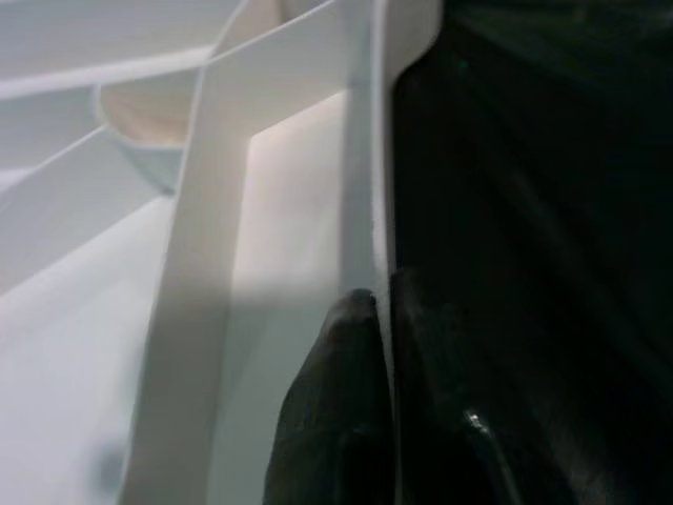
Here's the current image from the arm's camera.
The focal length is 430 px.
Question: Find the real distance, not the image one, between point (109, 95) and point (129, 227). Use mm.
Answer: 54 mm

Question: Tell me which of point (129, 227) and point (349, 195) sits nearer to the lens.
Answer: point (349, 195)

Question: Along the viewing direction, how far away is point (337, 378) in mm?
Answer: 65 mm

